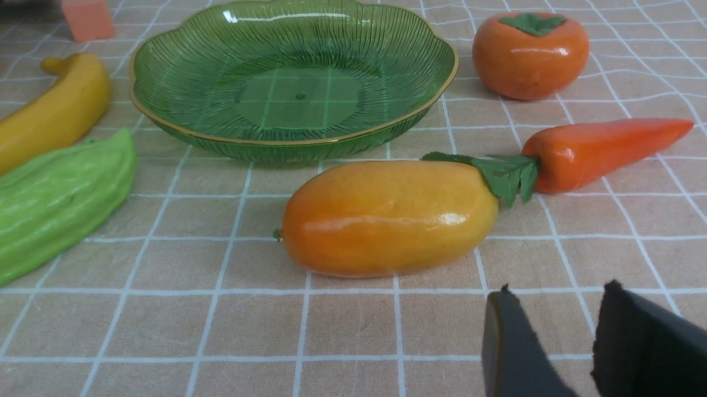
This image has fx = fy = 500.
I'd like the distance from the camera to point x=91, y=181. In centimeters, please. 28.8 cm
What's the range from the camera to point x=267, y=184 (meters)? 0.338 m
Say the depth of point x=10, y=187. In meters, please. 0.268 m
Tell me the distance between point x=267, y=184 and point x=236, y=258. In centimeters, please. 6.7 cm
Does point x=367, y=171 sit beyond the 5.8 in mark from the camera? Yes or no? Yes
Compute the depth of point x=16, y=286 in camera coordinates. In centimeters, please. 27.6 cm
